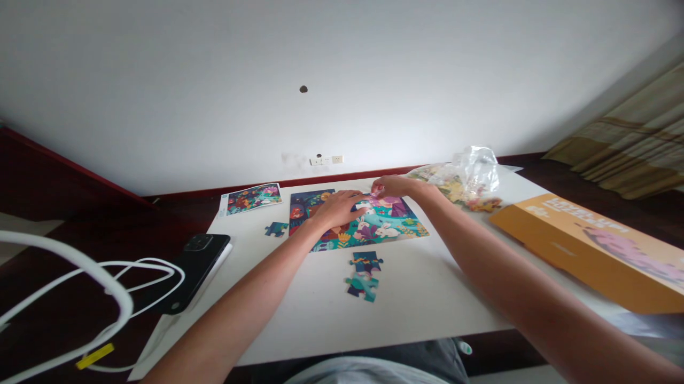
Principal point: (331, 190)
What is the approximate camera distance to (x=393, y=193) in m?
0.37

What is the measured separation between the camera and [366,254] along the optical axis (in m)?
0.34

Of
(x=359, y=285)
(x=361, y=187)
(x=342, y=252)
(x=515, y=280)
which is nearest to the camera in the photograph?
(x=515, y=280)

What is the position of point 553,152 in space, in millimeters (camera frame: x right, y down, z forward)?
(2155, -494, 1605)

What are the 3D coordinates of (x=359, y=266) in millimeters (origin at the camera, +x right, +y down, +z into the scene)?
(52, 193, 319)

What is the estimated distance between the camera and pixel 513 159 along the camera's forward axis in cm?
147.0

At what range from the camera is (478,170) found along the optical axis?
424mm

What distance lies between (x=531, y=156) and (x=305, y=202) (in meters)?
2.23

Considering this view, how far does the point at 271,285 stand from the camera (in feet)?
0.85

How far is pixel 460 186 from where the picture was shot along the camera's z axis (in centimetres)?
39.4

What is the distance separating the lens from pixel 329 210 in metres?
0.38

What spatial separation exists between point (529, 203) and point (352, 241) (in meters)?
0.38

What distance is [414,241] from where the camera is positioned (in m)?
0.35

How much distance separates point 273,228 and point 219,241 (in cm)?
11.1

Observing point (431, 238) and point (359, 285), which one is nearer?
point (359, 285)

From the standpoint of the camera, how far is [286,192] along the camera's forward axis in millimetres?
514

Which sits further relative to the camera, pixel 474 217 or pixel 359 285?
pixel 474 217

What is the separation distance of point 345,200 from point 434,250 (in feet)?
0.75

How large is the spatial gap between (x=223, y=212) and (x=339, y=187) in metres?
0.35

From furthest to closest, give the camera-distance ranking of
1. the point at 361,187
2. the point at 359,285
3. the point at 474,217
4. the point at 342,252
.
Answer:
the point at 361,187, the point at 474,217, the point at 342,252, the point at 359,285

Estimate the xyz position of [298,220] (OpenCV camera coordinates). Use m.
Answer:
(-0.088, 0.100, 0.423)

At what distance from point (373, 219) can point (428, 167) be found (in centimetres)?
29.5
